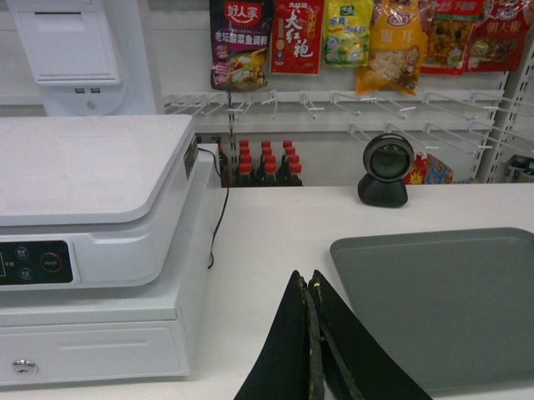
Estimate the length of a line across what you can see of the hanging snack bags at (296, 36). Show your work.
True size ~ 13.7 cm
Edge pixels: (271, 34), (320, 38)
Apparent size = sqrt((320 - 271)**2 + (38 - 34)**2) = 49 px
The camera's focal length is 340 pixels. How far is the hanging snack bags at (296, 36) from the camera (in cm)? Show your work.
Distance = focal length * true size / apparent size = 340 * 13.7 / 49 = 95.1 cm
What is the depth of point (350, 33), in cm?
92.8
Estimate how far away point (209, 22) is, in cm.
93.3
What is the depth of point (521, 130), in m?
1.126
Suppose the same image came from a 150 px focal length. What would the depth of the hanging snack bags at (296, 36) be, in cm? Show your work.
Distance = focal length * true size / apparent size = 150 * 13.7 / 49 = 41.9 cm
